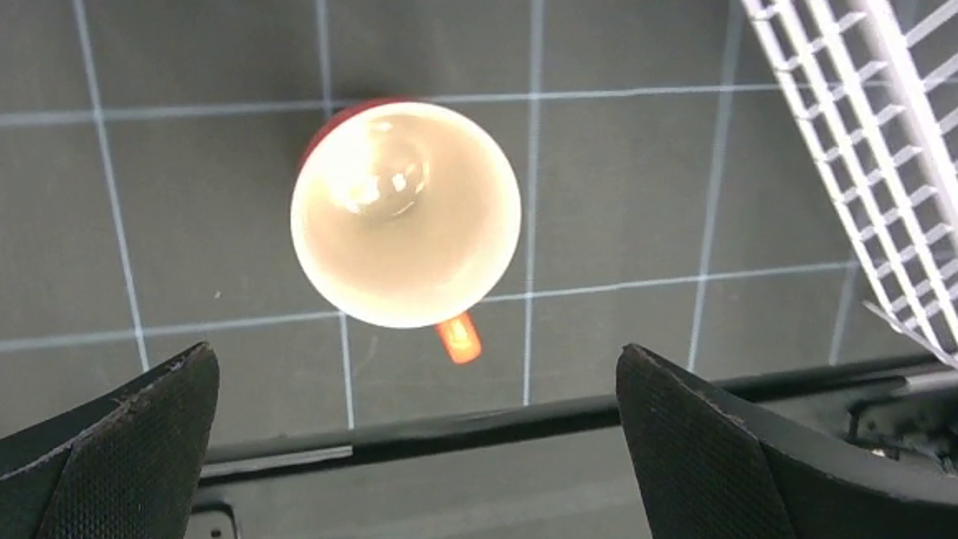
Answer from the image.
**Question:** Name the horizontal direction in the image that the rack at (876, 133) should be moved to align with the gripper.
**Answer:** left

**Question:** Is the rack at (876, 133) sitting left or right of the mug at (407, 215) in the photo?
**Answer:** right

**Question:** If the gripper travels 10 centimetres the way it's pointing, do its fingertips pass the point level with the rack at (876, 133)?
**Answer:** no

